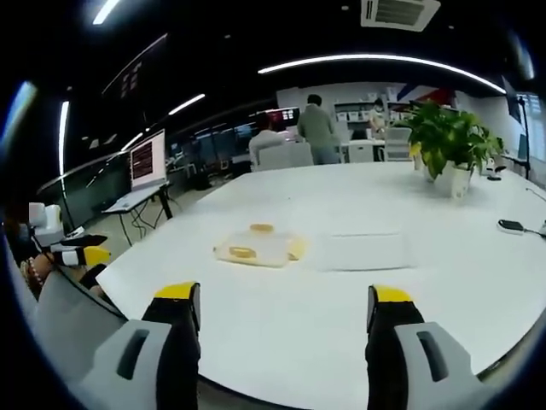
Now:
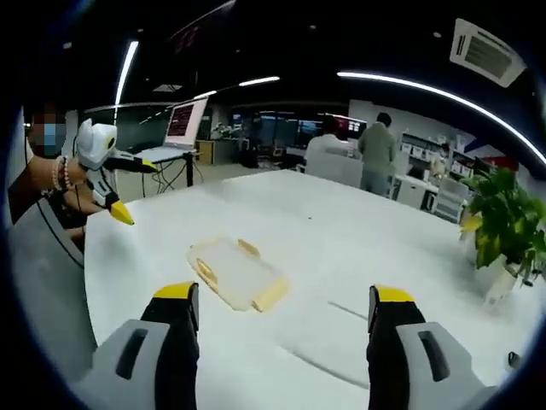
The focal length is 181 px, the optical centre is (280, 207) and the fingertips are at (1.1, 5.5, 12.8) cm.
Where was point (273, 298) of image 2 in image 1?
[300, 249]
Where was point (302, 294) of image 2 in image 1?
[317, 240]
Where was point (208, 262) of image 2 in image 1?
[242, 246]
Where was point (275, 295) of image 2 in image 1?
[301, 246]
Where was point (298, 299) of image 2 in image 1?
[316, 243]
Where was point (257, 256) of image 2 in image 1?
[271, 232]
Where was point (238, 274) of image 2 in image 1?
[265, 247]
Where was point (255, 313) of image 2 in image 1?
[293, 263]
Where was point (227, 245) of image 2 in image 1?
[241, 236]
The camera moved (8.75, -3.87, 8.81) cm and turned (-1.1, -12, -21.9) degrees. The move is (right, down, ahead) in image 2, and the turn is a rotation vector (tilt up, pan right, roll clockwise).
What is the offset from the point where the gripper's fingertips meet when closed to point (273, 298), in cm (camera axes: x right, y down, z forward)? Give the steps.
Match in image 1: (300, 249)
Lens distortion: small
Without the rotation = (300, 249) rotated by (1.1, 12, 21.9) degrees = (321, 259)
Parallax in x = 321 - 273 = 48 px
Pixels from centre = 321 - 280 = 41 px
Depth = (focal length × move right - pixels from centre × move ahead) / parallax = (181 × 8.75 - 41 × 8.81) / 48 = (1583.75 - 361.21) / 48 = 1222.54 / 48 = 25.5 cm
Right of the camera ≈ -1.0 cm
Down from the camera ≈ 14.1 cm
Offset = (right, down, depth) - fingertips = (-1.0, 14.1, 25.5) - (1.1, 5.5, 12.8) = (-2.1, 8.6, 12.7) cm
Between the fingers? no
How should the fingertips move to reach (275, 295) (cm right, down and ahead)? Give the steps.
Match in image 1: (301, 246)
Lens distortion: small
Without the rotation = (301, 246) rotated by (1.1, 12, 21.9) degrees = (323, 256)
Parallax in x = 323 - 275 = 48 px
Pixels from centre = 323 - 280 = 43 px
Depth = (focal length × move right - pixels from centre × move ahead) / parallax = (181 × 8.75 - 43 × 8.81) / 48 = (1583.75 - 378.83) / 48 = 1204.92 / 48 = 25.1 cm
Right of the camera ≈ -0.8 cm
Down from the camera ≈ 13.3 cm
Offset = (right, down, depth) - fingertips = (-0.8, 13.3, 25.1) - (1.1, 5.5, 12.8) = (-1.9, 7.8, 12.3) cm
Between the fingers? no
